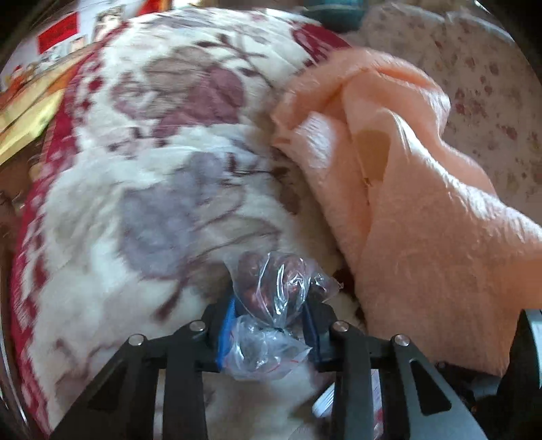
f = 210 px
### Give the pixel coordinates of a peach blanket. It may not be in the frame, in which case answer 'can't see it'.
(406, 189)

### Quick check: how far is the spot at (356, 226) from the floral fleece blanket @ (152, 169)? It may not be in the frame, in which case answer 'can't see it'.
17.2 cm

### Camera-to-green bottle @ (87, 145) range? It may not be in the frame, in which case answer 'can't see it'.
can't see it

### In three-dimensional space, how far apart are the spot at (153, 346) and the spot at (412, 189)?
15.6 cm

